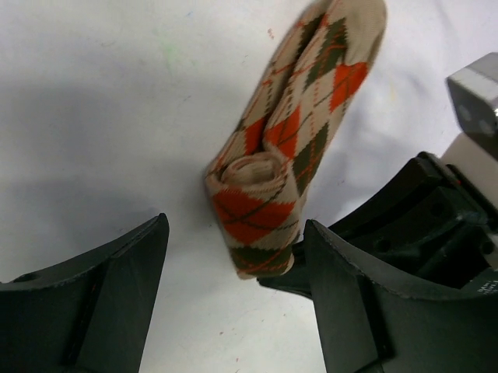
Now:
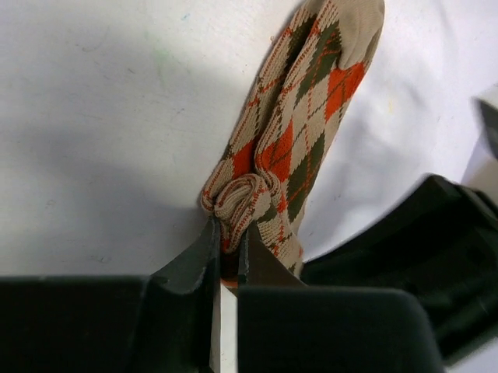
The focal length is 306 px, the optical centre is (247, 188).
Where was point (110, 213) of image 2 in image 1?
[127, 188]
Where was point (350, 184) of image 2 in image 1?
[353, 170]
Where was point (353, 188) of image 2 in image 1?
[356, 174]
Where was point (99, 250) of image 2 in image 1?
[119, 222]
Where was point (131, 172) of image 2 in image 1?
[144, 152]
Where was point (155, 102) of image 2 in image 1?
[164, 89]
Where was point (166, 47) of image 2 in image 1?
[172, 40]
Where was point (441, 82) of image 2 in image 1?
[444, 71]
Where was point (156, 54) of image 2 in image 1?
[164, 47]
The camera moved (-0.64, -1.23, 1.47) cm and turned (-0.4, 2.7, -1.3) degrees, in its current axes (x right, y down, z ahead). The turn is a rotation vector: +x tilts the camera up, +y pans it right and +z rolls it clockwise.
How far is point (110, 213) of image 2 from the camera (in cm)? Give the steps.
In image 1: (127, 188)
Lens distortion: small
With the camera's turn undone = (127, 188) rotated by (0.4, -2.7, 1.3) degrees = (110, 183)
Shift in y = 183 - 213 = -30 px
Pixels from centre = 183 - 188 = -5 px
Depth = (focal length × move down - pixels from centre × move ahead) / shift = (306 × (-1.23) - (-5) × 1.47) / (-30) = (-376.38 - (-7.35)) / (-30) = -369.03 / (-30) = 12.3 cm
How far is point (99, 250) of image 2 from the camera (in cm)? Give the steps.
In image 1: (119, 222)
Lens distortion: small
With the camera's turn undone = (119, 222) rotated by (0.4, -2.7, 1.3) degrees = (101, 217)
Shift in y = 217 - 250 = -33 px
Pixels from centre = 217 - 188 = 29 px
Depth = (focal length × move down - pixels from centre × move ahead) / shift = (306 × (-1.23) - 29 × 1.47) / (-33) = (-376.38 - 42.63) / (-33) = -419.01 / (-33) = 12.7 cm
